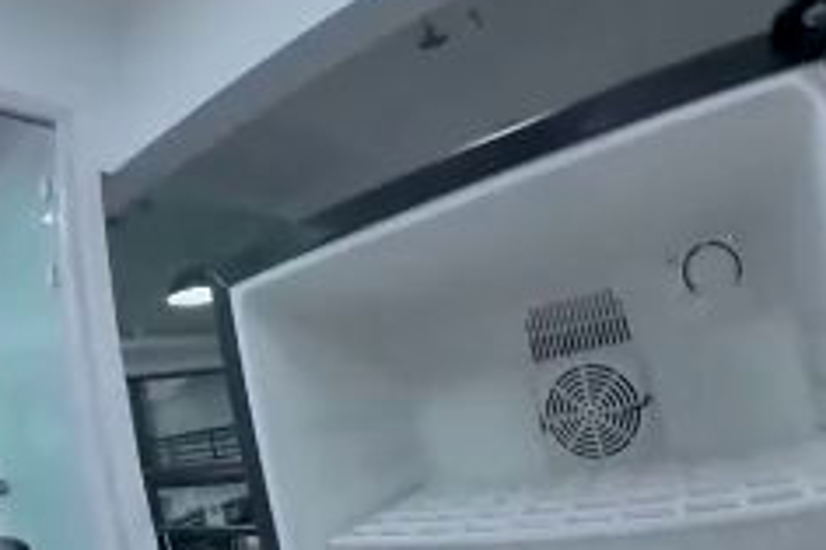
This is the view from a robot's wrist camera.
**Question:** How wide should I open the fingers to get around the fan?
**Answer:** roughly 8 centimetres

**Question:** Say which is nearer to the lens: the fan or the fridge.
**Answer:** the fridge

